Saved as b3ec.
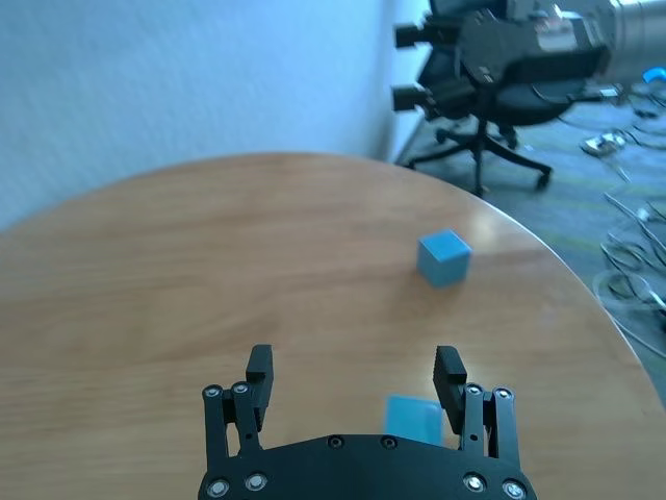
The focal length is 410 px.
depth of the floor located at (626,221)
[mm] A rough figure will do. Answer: The floor located at (626,221) has a depth from the camera of 1546 mm.
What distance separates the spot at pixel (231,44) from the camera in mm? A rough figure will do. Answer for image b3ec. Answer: Relative to the camera, the spot at pixel (231,44) sits at a depth of 702 mm.
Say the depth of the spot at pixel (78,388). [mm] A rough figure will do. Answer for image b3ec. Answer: The distance from the camera to the spot at pixel (78,388) is 279 mm.
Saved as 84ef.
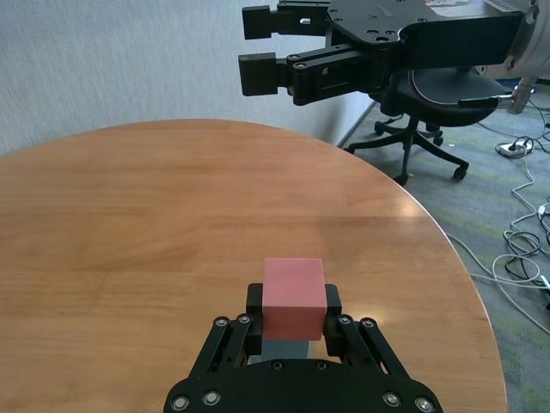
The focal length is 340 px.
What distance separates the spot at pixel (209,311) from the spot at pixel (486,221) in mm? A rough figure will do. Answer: A string stretched from the spot at pixel (209,311) to the spot at pixel (486,221) would measure 1575 mm.
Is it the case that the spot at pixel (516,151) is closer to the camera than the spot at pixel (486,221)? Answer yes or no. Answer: no
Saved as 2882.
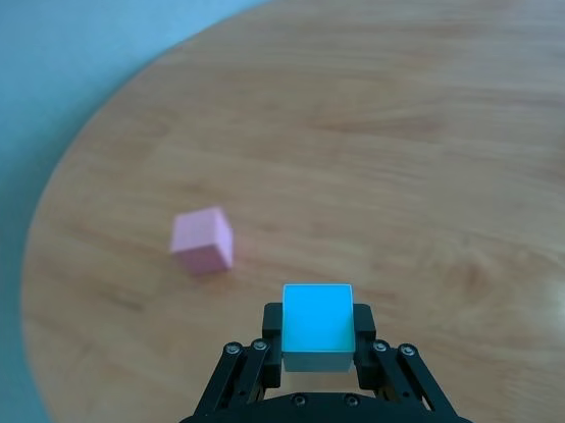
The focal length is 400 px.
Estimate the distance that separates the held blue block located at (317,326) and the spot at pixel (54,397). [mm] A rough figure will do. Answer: The direct distance between the held blue block located at (317,326) and the spot at pixel (54,397) works out to 177 mm.
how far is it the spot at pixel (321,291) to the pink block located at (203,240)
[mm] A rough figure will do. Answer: As the crow flies, the spot at pixel (321,291) to the pink block located at (203,240) is 101 mm.
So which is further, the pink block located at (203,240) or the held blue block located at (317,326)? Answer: Of the pink block located at (203,240) and the held blue block located at (317,326), the camera is farther from the pink block.
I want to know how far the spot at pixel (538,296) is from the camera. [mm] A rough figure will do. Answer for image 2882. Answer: The spot at pixel (538,296) has a depth from the camera of 213 mm.
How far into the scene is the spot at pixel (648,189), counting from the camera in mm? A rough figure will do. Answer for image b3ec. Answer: The spot at pixel (648,189) appears at a camera distance of 1694 mm.
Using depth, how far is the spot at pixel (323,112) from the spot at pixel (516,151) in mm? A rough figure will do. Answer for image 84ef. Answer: The Euclidean distance from the spot at pixel (323,112) to the spot at pixel (516,151) measures 1172 mm.
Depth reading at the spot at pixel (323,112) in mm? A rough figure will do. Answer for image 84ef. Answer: By my estimate, the spot at pixel (323,112) is 1564 mm from the camera.
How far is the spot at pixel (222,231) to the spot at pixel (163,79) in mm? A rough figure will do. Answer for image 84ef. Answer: The distance of the spot at pixel (222,231) from the spot at pixel (163,79) is about 453 mm.
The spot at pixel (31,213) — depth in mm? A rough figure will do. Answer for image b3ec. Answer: The spot at pixel (31,213) is at a depth of 455 mm.
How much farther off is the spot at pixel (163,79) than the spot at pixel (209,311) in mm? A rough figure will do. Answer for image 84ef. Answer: Depth-wise, the spot at pixel (163,79) exceeds the spot at pixel (209,311) by 393 mm.
